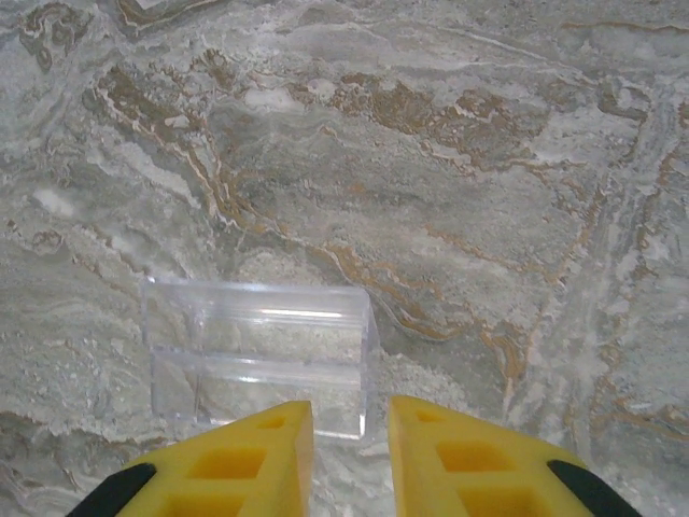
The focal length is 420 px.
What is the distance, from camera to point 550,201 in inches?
8.86

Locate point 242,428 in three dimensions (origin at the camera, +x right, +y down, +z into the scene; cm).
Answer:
(-1.9, 3.1, 7.6)

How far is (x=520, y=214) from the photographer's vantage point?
0.227 metres

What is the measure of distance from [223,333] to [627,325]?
21.8 centimetres

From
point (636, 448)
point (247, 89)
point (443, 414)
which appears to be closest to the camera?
point (443, 414)

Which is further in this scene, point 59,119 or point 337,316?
point 59,119

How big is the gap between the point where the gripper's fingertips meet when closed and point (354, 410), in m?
0.145

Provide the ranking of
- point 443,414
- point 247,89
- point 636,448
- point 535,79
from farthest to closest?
point 247,89, point 535,79, point 636,448, point 443,414

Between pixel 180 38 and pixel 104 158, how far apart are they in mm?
91

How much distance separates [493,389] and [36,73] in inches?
13.86

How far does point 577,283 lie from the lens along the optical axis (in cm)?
21.9

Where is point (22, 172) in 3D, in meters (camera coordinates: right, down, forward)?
(-0.215, -0.057, 0.276)

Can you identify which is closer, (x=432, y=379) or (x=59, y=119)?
(x=432, y=379)

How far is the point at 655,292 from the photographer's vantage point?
0.213m

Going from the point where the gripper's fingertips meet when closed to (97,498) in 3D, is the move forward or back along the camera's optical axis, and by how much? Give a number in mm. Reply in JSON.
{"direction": "back", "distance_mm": 37}

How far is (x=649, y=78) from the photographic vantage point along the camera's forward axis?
0.223 m

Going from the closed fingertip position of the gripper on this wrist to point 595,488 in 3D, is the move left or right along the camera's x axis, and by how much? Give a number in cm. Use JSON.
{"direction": "right", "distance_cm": 3.3}

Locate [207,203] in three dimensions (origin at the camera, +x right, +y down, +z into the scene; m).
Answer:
(-0.084, -0.034, 0.254)

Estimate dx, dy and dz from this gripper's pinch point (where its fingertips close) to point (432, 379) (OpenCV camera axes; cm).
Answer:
(4.5, 2.9, 13.2)

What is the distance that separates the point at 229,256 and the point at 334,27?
15.2cm

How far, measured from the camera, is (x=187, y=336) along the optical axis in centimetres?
24.8

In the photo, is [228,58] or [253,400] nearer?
[253,400]

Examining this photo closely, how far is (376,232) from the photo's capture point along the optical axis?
23.8cm

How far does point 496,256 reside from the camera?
227 mm

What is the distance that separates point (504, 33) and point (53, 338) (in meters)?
0.328

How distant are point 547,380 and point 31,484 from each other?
12.11 inches

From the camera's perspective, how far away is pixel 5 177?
27.7 cm
